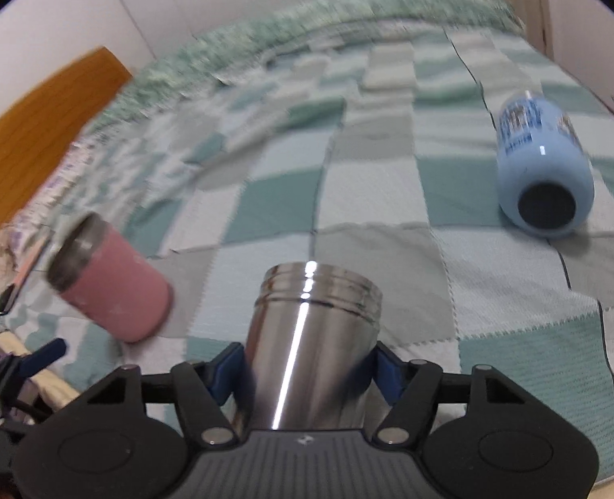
Give a pixel on the light blue cup, and its distance along the optical axis in centimeters. (541, 163), 14cm
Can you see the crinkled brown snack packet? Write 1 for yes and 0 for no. 0
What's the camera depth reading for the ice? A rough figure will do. I don't see the ice anywhere in the frame.
Depth of the spot at pixel (198, 83) from the viewer? A rough figure will do. About 88cm from the camera.
At which pixel can you see the bare steel cup, and how far away, in centimeters? (310, 344), 11cm
